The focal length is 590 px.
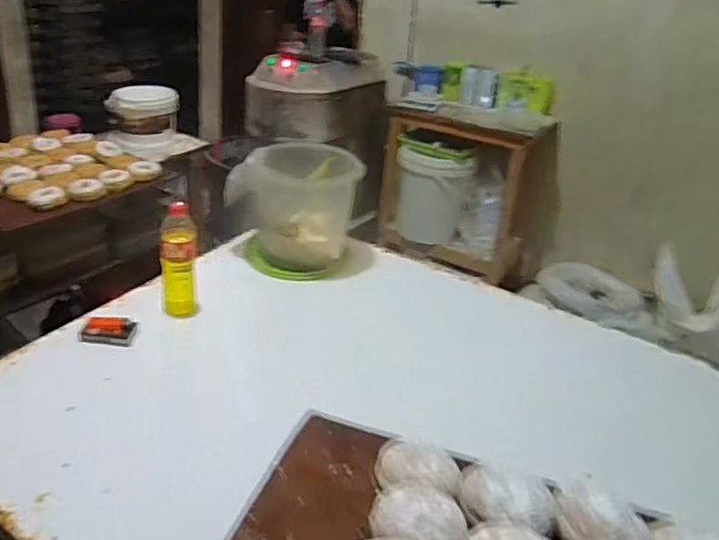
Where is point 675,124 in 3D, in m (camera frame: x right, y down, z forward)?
(1.086, -0.516, 2.127)

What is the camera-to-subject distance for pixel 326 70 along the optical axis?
2213 millimetres

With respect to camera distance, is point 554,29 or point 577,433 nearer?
point 577,433

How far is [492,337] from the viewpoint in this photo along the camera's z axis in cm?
137.6

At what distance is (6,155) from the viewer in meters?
1.67

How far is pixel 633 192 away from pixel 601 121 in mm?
301

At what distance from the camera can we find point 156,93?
1.90 m

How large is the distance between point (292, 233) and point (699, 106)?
1567mm

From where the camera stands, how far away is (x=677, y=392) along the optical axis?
48.67 inches

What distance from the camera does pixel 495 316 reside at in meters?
1.37

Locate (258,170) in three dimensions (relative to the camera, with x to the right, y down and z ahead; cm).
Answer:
(-22.4, -22.2, 125.7)

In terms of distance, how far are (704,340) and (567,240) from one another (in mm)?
632

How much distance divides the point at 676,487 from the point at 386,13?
1.98 metres

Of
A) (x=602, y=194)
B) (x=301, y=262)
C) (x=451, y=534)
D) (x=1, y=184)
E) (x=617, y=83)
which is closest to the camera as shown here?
(x=451, y=534)

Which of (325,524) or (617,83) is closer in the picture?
(325,524)

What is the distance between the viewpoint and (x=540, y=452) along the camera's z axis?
1367 millimetres

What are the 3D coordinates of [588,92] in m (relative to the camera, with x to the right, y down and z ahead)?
(0.851, -0.676, 2.255)

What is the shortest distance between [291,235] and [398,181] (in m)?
1.16

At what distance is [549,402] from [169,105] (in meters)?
1.47

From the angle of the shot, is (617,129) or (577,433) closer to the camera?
(577,433)

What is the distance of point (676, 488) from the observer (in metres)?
1.29

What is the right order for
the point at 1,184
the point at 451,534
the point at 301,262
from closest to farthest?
the point at 451,534
the point at 301,262
the point at 1,184

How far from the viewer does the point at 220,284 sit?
3.927 ft
